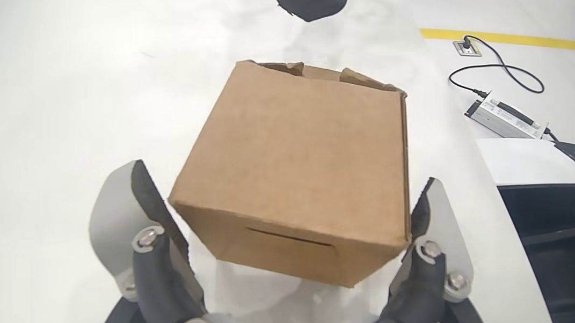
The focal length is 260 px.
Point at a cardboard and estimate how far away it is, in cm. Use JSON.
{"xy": [291, 180], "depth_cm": 9.5}
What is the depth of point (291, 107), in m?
0.12
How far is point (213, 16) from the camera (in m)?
0.30
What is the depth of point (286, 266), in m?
0.13
